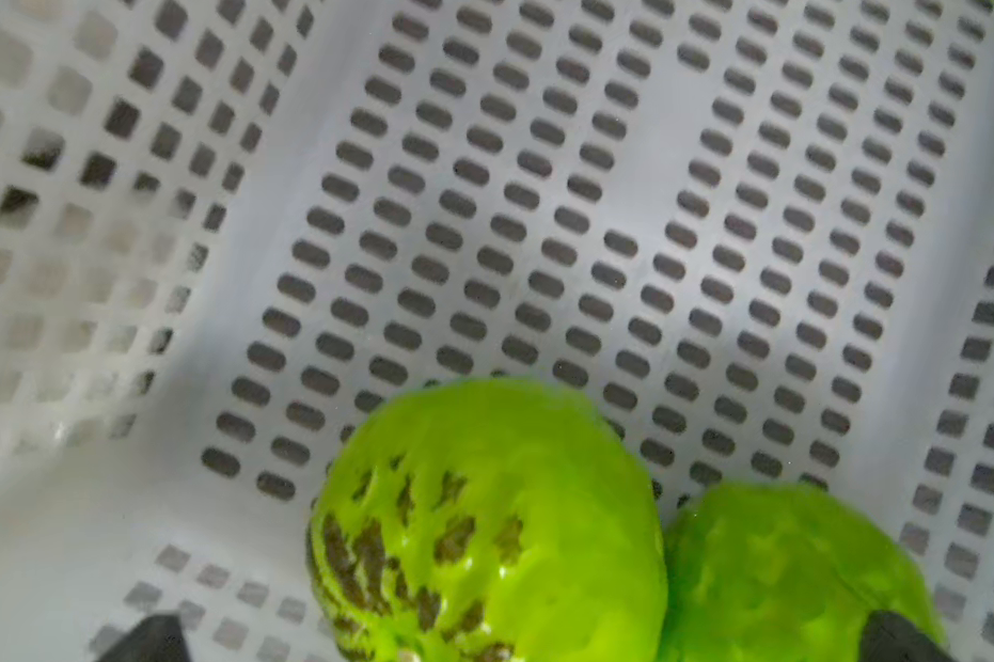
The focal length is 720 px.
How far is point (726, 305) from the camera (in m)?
0.211
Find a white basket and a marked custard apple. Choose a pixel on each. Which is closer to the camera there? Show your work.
White basket: at (300, 85), depth ≈ 19.2 cm
Marked custard apple: at (485, 522), depth ≈ 12.9 cm
Compare the depths: 12.9 < 19.2
Closer: marked custard apple
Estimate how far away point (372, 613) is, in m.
0.137
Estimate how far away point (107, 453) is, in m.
0.169
